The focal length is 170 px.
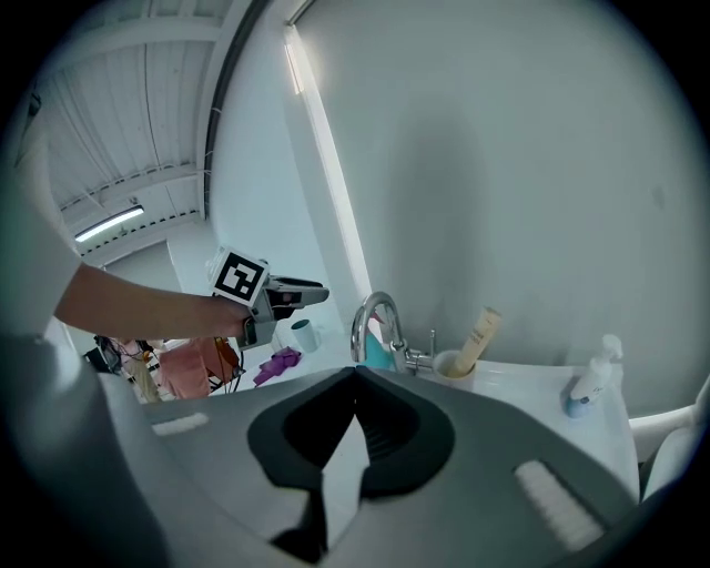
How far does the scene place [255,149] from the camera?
0.617 meters

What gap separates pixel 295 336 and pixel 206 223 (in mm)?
4565

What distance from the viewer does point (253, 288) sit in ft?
0.670

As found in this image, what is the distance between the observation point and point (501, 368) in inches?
10.67

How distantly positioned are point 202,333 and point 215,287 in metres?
0.078

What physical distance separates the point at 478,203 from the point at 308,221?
1.591 ft

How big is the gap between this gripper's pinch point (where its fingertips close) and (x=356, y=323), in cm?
12.2

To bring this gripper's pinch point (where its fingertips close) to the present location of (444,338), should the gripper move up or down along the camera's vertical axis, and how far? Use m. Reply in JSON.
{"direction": "down", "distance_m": 0.125}

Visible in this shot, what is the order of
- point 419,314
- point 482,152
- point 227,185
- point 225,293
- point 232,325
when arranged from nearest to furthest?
point 225,293, point 232,325, point 482,152, point 419,314, point 227,185

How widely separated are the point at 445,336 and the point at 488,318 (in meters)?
0.295

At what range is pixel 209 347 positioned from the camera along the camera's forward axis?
116.4 centimetres

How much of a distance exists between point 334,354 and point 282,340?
3.140ft

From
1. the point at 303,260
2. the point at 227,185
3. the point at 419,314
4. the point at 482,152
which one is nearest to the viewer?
the point at 482,152

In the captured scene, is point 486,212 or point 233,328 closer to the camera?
point 233,328

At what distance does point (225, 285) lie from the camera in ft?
0.605

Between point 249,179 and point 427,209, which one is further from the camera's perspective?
point 249,179

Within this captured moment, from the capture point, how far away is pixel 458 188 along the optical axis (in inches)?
13.13

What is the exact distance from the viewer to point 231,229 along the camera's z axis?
139.9 cm

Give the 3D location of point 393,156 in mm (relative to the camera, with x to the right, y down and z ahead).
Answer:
(108, -359, 402)

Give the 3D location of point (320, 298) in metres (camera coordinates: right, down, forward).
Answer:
(-0.063, 0.028, 0.298)

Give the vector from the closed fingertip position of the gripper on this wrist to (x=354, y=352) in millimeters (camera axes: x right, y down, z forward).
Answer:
(6, 42, 115)

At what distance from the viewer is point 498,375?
0.267 m

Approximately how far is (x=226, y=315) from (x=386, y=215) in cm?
47.2

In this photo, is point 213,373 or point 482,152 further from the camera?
point 213,373

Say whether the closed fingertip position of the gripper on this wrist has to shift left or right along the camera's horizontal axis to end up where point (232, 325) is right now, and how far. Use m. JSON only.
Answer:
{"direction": "left", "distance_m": 0.175}

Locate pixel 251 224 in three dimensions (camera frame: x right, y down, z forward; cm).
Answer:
(-65.9, -37.6, 93.1)

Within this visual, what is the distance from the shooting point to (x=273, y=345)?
1.315 m
